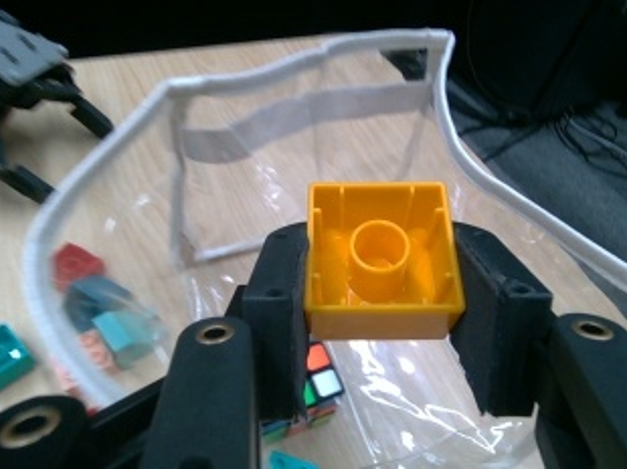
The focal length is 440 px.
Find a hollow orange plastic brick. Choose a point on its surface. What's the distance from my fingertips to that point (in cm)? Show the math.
Where the fingertips would meet: pixel (375, 252), depth ≈ 11.2 cm
Hollow orange plastic brick: pixel (385, 292), depth ≈ 9.7 cm
Ahead = object depth - fingertip depth = 9.7 - 11.2 = -1.5 cm
Right of the fingertips ≈ 0.1 cm
Down from the fingertips ≈ 0.8 cm
Straight-line distance = √(ahead² + right² + down²) = √((-1.5)² + 0.1² + 0.8²) = 1.7 cm
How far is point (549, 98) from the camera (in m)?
1.566
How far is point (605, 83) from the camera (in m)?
1.740
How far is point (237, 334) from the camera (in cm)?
6.6
